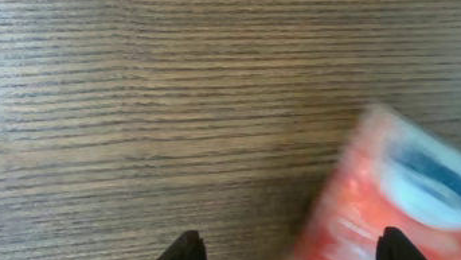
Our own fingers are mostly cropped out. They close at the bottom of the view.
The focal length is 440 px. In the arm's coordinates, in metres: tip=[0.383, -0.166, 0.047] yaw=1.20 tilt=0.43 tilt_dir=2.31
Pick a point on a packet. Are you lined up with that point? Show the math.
Packet: at (409, 185)
Spot straight below the gripper: (259, 183)
Offset right in the image ≈ 0.047 m
Offset up in the image ≈ 0.002 m
Image right, in the arm's axes = (cos(yaw), sin(yaw)) = (cos(1.20), sin(1.20)) = (0.362, 0.932)
Image up, in the arm's axes = (-sin(yaw), cos(yaw)) = (-0.932, 0.362)
Move = offset right × image right + offset up × image up = 0.047 × (0.362, 0.932) + 0.002 × (-0.932, 0.362) = (0.015, 0.045) m
Goal = tip + move = (0.383, -0.166) + (0.015, 0.045) = (0.398, -0.121) m
Length of the move = √(0.015² + 0.045²) = 0.047 m
Lined up (within 0.02 m)? 0.047 ≥ 0.02, so no
